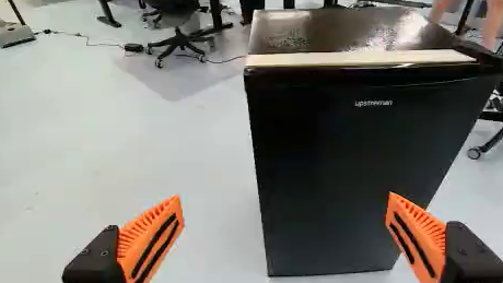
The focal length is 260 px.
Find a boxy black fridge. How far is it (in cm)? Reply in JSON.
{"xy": [352, 176], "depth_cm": 60.9}
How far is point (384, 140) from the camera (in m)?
0.544
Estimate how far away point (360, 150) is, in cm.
55.9
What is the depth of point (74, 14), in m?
3.586
